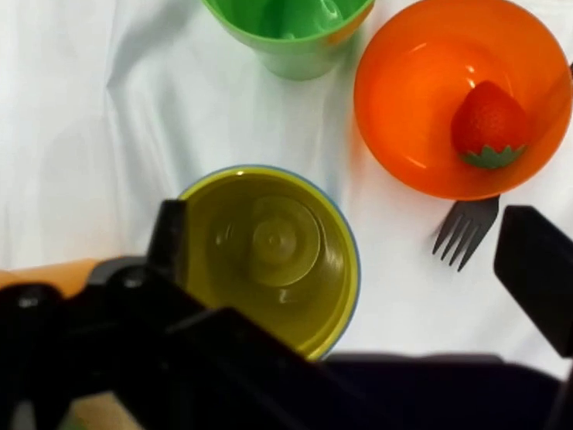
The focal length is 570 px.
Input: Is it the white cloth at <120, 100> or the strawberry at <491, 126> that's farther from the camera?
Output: The white cloth.
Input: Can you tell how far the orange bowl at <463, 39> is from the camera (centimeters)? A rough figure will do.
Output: 36 cm.
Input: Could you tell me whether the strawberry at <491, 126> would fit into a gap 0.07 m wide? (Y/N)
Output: Y.
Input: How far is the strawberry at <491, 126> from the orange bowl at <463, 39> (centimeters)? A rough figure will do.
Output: 7 cm.
